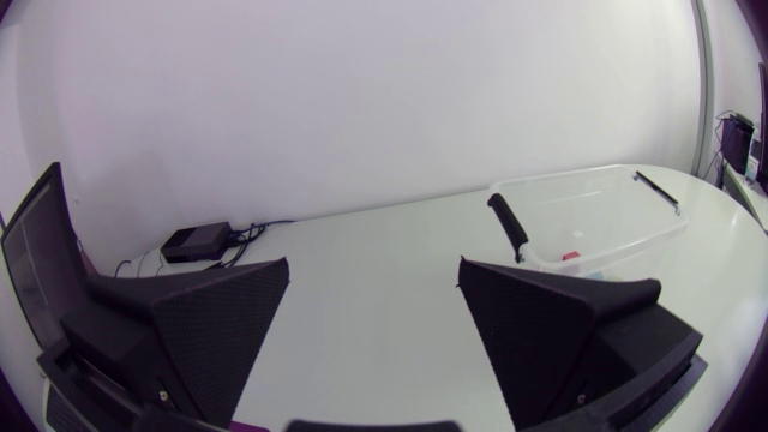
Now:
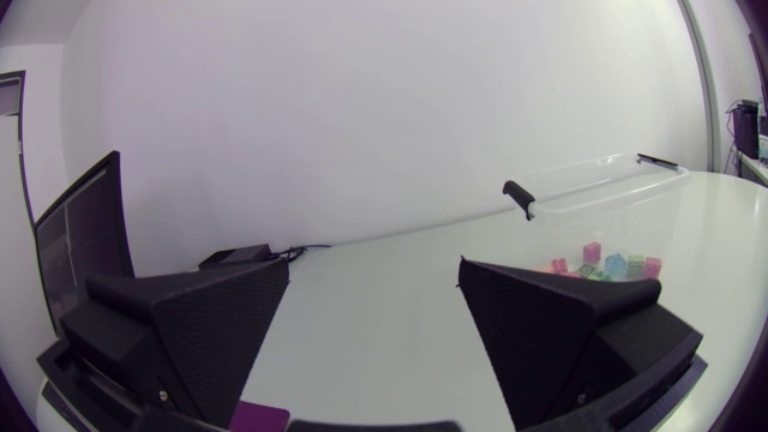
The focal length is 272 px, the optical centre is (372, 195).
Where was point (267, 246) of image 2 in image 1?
[227, 224]
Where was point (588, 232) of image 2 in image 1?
[567, 231]
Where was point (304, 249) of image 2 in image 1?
[266, 225]
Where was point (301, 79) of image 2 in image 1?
[257, 42]
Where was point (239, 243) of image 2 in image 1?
[199, 221]
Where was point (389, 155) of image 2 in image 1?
[355, 128]
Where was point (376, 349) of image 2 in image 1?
[346, 362]
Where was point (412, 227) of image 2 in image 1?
[378, 203]
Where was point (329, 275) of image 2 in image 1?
[293, 263]
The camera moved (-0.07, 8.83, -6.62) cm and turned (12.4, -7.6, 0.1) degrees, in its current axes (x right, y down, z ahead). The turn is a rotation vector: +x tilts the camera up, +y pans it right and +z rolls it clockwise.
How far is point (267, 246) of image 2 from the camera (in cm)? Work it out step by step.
Same point in image 1: (227, 224)
Lens distortion: too large to triangulate
Estimated depth: about 79.0 cm
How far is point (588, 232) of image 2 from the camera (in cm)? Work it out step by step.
Same point in image 1: (567, 231)
Lens distortion: too large to triangulate
Estimated depth: about 45.7 cm
